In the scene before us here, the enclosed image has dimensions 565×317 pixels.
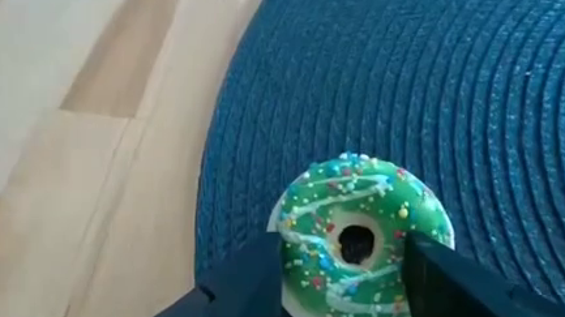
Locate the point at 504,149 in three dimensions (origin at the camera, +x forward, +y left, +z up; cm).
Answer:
(12.4, -6.7, 0.3)

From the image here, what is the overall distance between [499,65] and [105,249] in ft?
0.455

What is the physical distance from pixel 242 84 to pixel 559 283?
0.370 ft

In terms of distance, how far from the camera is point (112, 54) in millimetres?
166

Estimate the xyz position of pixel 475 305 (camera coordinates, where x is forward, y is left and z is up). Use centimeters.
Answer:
(6.6, -3.1, -2.4)

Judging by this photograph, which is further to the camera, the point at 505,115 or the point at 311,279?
the point at 505,115

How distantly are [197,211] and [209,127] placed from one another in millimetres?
30

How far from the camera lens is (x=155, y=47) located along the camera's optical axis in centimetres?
16.4

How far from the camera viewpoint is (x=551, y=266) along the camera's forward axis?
0.107 m

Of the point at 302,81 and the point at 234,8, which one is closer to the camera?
the point at 302,81

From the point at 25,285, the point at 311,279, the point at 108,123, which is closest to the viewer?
the point at 311,279

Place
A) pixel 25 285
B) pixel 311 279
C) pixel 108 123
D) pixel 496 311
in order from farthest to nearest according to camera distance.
1. pixel 108 123
2. pixel 25 285
3. pixel 311 279
4. pixel 496 311

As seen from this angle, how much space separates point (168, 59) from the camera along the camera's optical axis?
0.160 metres

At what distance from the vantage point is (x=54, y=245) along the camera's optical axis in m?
0.132

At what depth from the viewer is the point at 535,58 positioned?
138 millimetres

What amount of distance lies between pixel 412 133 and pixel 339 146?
0.023 metres

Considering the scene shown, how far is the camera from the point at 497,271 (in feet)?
0.355

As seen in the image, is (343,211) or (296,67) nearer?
(343,211)

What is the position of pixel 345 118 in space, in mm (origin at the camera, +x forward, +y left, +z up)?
(137, -20, 13)

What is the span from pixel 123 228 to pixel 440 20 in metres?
0.128

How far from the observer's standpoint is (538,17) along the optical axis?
0.145 metres

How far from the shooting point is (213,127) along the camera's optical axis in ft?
0.466

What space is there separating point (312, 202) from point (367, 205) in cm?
1.3
